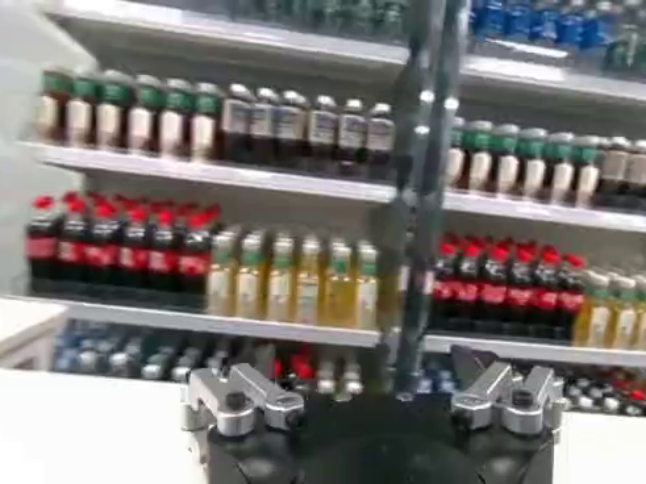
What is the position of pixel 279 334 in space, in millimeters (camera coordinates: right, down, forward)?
(-105, 225, 1058)

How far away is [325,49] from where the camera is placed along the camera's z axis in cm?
108.5

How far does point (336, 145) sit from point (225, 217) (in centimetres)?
45.1

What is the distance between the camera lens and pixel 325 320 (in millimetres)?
1094

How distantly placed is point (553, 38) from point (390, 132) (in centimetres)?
50.7

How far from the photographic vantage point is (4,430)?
0.415 meters

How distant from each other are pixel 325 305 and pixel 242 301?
0.205 m

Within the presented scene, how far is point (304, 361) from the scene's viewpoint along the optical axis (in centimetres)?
114.4

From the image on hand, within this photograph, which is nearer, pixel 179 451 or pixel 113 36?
pixel 179 451

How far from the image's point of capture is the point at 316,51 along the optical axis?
1.097m

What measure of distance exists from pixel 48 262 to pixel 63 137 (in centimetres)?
30.4

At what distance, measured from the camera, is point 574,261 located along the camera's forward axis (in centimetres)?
112.7

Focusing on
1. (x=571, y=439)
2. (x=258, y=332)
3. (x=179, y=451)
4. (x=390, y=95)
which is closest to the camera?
(x=179, y=451)

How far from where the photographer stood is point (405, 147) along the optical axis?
102.7 centimetres

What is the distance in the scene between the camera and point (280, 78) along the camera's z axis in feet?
4.233

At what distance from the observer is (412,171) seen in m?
0.965

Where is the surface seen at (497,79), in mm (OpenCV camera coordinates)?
(460, -427, 1124)

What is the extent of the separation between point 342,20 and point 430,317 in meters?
0.794

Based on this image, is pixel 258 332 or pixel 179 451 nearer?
pixel 179 451

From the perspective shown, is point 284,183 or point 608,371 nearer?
point 284,183

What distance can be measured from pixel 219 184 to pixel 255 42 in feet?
1.408

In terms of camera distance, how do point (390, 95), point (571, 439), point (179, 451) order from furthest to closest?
point (390, 95) > point (571, 439) > point (179, 451)

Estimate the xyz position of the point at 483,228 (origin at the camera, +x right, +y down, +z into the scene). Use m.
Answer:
(0.507, -0.044, 1.351)
